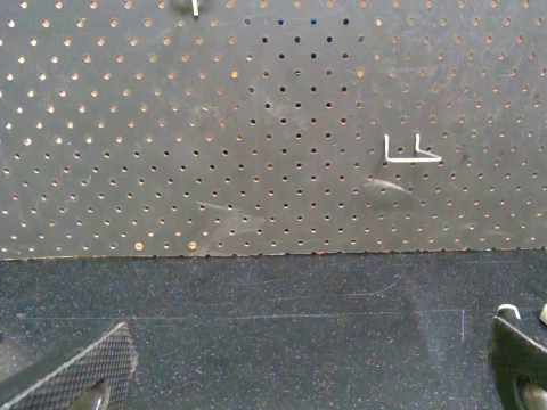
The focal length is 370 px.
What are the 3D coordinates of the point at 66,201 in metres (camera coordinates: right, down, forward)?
(-0.193, -0.004, 0.361)

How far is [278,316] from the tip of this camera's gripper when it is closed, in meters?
0.213

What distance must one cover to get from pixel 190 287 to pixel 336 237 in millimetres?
145

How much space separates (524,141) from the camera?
313mm

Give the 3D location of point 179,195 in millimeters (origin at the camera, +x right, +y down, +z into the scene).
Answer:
(-87, -9, 353)

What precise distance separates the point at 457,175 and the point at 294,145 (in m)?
0.154

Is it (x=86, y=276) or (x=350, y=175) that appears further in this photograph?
(x=86, y=276)

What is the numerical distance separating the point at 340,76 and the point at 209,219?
0.177m

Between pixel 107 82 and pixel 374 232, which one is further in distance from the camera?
pixel 374 232

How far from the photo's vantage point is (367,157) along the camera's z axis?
0.329 m

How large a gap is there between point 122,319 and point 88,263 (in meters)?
0.097

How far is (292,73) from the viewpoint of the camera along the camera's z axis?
0.306 meters

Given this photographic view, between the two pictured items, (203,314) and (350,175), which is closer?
(203,314)

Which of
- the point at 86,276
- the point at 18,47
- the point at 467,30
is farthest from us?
the point at 86,276

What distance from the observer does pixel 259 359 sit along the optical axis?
0.268m

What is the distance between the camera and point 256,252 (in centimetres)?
37.2

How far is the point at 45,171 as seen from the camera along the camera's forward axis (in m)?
0.350

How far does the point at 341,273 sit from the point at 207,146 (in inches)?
6.64

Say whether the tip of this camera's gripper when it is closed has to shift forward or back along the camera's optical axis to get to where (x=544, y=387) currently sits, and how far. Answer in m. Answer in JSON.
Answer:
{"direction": "back", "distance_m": 0.030}

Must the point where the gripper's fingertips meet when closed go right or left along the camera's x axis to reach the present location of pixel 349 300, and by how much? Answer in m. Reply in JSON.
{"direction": "right", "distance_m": 0.058}

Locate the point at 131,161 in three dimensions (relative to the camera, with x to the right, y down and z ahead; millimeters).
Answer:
(-127, -39, 343)

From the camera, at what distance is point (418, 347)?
0.871 ft

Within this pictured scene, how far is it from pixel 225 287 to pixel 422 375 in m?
0.177

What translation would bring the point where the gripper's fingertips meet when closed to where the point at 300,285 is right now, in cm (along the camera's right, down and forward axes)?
(1.7, 3.6, 23.6)

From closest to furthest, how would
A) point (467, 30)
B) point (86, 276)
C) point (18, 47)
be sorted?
point (467, 30), point (18, 47), point (86, 276)

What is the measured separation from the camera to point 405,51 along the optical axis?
0.294 m

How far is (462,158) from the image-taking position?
323 mm
